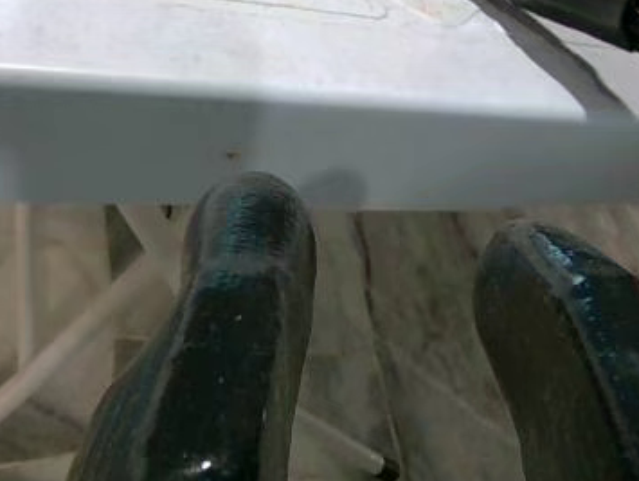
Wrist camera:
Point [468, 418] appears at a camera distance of ninety-seven centimetres.
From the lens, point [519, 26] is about twenty-one centimetres away.
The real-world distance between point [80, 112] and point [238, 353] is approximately ten centimetres.
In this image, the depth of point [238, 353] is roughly six centimetres.
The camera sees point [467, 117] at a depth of eighteen centimetres.
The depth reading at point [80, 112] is fourteen centimetres.
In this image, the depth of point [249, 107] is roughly fifteen centimetres.
